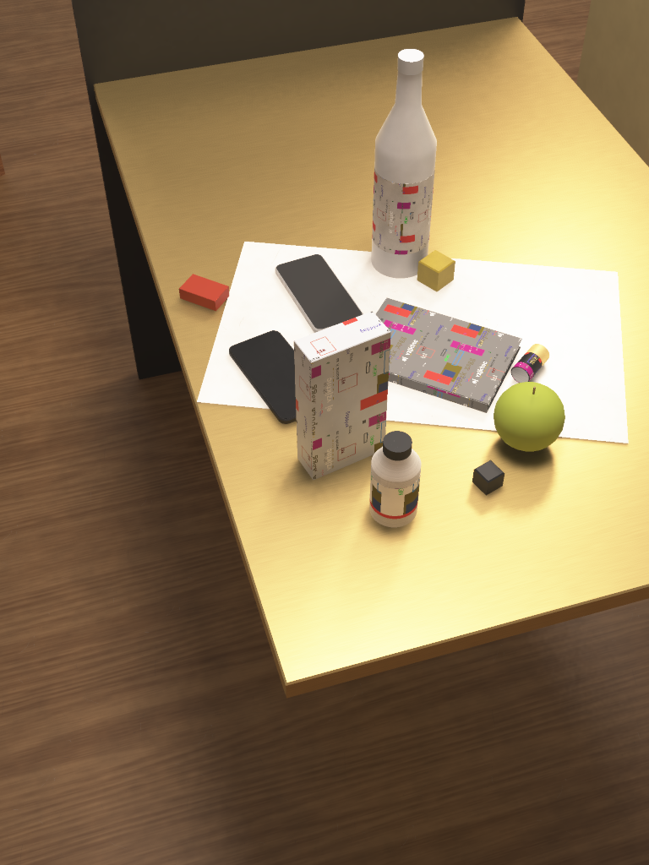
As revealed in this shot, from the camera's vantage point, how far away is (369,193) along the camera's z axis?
163.3cm

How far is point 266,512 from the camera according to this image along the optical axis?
1.23 m

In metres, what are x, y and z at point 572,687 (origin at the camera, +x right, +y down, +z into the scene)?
(0.407, 0.418, 1.846)

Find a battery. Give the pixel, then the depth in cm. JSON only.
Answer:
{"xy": [530, 363], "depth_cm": 135.1}

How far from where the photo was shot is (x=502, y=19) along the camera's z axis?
1981mm

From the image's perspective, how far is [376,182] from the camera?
4.644ft

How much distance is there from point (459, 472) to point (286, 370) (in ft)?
0.83

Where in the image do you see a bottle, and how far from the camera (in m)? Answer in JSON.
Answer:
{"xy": [403, 176], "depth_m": 1.381}

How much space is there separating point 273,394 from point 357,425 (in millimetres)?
148

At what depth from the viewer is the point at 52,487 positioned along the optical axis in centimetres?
213.9

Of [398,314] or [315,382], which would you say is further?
[398,314]

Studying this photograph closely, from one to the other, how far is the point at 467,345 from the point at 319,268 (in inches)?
9.53

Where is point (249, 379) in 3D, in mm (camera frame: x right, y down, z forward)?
(-90, -64, 1361)

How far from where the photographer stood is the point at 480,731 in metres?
1.79

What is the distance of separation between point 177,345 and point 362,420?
0.31 meters

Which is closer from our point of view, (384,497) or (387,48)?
(384,497)

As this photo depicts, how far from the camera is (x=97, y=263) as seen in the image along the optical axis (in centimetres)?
259.6

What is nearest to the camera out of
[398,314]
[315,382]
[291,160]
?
[315,382]

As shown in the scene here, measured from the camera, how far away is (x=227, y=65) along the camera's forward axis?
1.88 meters
